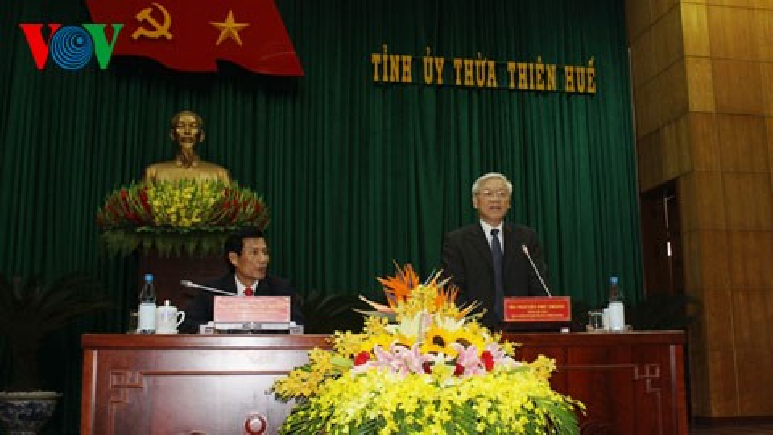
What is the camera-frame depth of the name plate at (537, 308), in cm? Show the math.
Opposite edges: (503, 310), (571, 308)
Physical span parallel to the image plane ≈ 22.0 cm
Span in pixels = sqrt((571 - 503)^2 + (310 - 308)^2) = 68 px
Focal length ≈ 840 px
Distance = focal length * physical span / span in pixels = 840 * 22.0 / 68 = 271.8 cm
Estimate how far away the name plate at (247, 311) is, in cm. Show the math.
Opposite edges: (213, 309), (291, 310)
Physical span parallel to the image plane ≈ 23.8 cm
Span in pixels = sqrt((291 - 213)^2 + (310 - 309)^2) = 78 px
Distance = focal length * physical span / span in pixels = 840 * 23.8 / 78 = 256.3 cm
